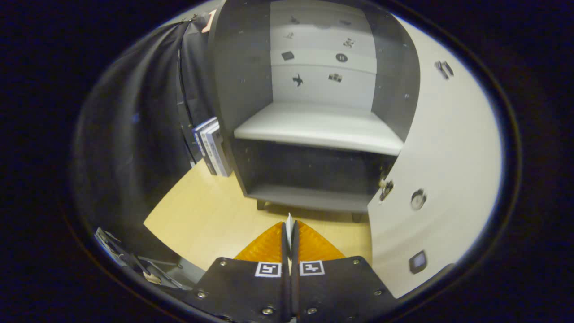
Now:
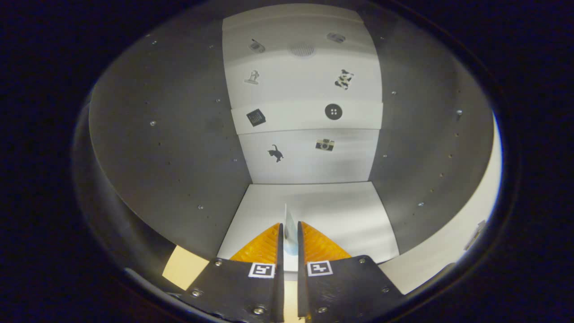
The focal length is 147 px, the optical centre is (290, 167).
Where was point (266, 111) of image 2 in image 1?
[295, 53]
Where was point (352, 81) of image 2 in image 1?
[354, 44]
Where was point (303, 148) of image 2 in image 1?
[318, 78]
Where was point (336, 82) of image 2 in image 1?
[343, 43]
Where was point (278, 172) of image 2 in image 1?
[297, 94]
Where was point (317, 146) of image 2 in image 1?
[329, 77]
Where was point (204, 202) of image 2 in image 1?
[244, 85]
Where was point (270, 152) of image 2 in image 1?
[293, 79]
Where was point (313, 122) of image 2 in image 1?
[327, 62]
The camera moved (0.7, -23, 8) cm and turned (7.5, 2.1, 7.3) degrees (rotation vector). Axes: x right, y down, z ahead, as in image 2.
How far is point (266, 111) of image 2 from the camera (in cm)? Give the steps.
Match in image 1: (295, 53)
Lens distortion: too large to triangulate
Depth by eye ≈ 30.6 cm
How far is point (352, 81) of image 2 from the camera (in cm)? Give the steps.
Match in image 1: (354, 44)
Lens distortion: too large to triangulate
Depth by eye ≈ 24.4 cm
